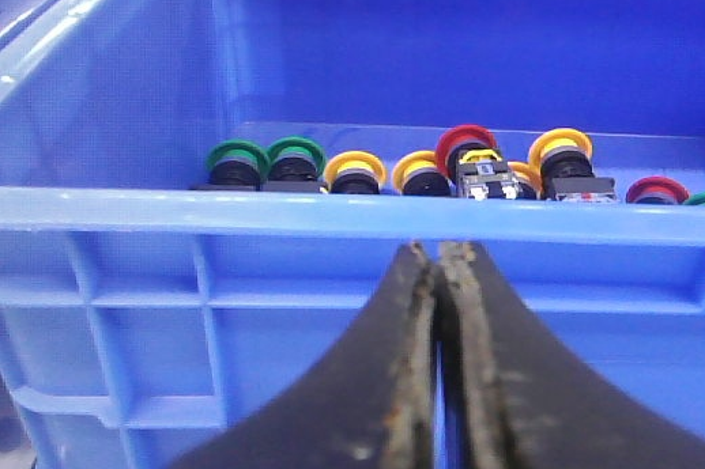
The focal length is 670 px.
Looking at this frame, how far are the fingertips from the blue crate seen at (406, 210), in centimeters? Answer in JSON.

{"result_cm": 5.1}

